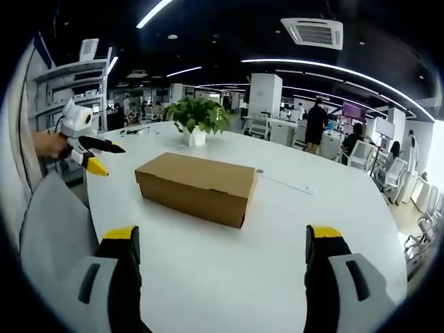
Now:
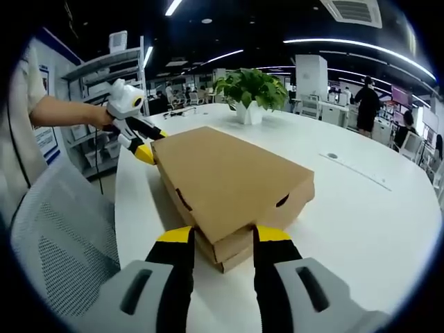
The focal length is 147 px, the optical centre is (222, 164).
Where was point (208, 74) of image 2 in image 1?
[165, 88]
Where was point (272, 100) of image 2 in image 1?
[214, 125]
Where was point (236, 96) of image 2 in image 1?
[183, 121]
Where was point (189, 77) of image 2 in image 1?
[146, 89]
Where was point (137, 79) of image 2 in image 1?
[98, 90]
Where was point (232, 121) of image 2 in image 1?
[179, 142]
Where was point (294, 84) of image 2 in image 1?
[247, 101]
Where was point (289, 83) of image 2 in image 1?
[242, 100]
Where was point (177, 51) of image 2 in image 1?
[140, 64]
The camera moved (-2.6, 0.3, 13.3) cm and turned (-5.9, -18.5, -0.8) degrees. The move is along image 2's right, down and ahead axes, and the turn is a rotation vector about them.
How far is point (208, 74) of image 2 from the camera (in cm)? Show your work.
Match in image 1: (165, 88)
Lens distortion: too large to triangulate
Estimated depth ~ 570.1 cm
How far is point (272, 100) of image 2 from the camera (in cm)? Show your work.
Match in image 1: (214, 125)
Lens distortion: too large to triangulate
Estimated depth ~ 62.2 cm
